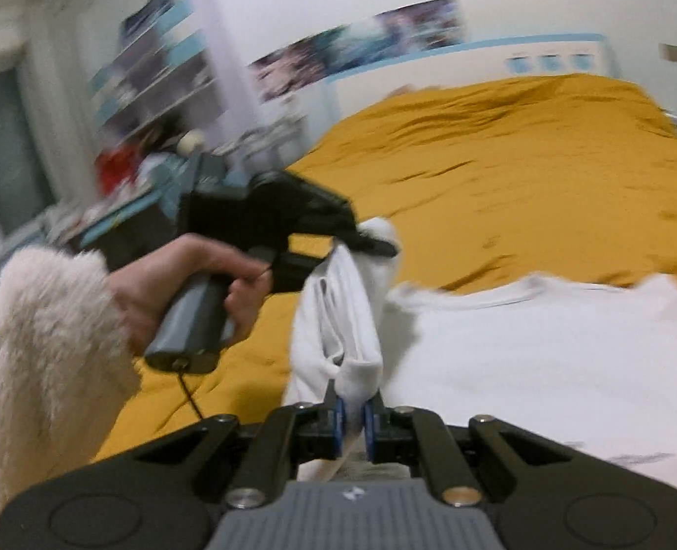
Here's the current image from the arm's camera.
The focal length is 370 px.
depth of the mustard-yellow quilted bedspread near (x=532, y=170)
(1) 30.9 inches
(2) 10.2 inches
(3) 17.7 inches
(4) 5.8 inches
(1) 30.9 inches
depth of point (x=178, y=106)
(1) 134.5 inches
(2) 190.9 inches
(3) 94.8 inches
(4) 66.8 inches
(3) 94.8 inches
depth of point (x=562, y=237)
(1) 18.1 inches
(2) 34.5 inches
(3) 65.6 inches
(1) 18.1 inches
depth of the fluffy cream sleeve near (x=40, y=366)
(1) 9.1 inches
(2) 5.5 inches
(2) 5.5 inches
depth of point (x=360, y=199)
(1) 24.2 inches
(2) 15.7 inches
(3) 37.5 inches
(3) 37.5 inches
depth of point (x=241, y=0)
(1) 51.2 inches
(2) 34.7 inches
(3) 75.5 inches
(3) 75.5 inches
